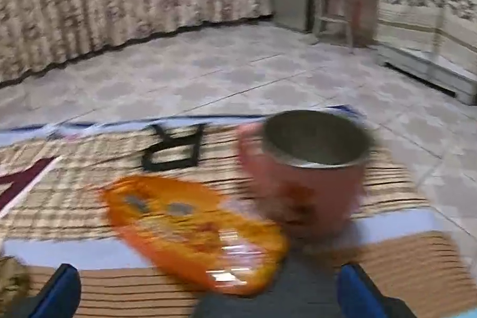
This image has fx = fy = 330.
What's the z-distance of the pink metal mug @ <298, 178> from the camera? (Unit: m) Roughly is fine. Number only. 0.18
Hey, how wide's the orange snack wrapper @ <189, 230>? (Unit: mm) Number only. 64
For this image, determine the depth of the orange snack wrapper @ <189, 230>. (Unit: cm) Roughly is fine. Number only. 21
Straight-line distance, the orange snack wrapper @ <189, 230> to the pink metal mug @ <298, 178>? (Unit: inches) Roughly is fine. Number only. 3
